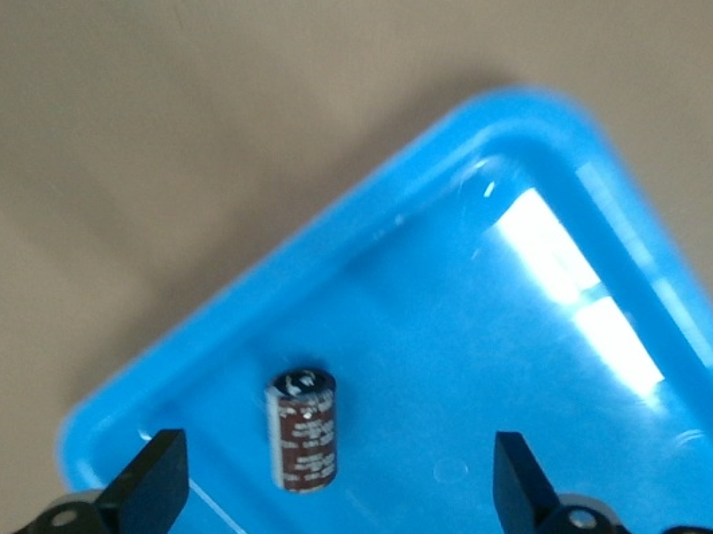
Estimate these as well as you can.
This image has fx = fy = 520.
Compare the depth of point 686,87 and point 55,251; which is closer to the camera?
point 686,87
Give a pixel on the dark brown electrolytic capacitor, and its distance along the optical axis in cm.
304,428, 21.5 cm
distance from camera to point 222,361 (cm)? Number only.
23.7
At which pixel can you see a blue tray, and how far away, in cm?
502,325, 22.2 cm
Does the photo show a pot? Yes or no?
No
